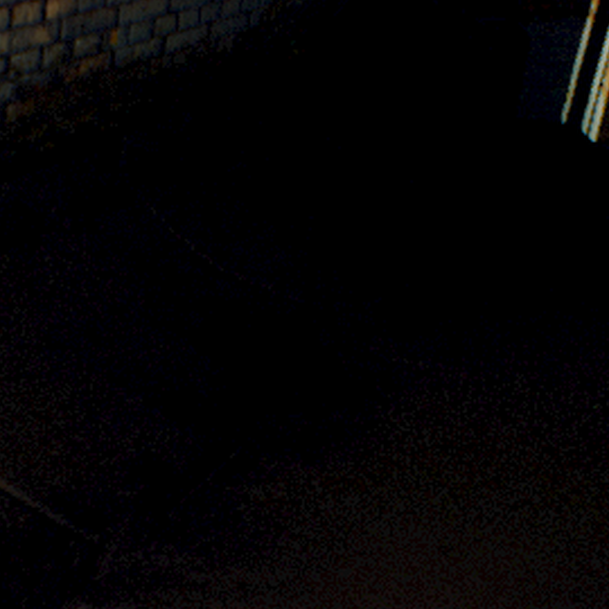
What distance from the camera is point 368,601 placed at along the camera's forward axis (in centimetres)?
172

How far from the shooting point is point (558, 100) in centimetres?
974

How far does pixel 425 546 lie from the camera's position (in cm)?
188

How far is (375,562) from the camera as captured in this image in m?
1.84

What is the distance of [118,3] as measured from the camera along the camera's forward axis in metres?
3.56

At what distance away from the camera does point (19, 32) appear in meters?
3.14
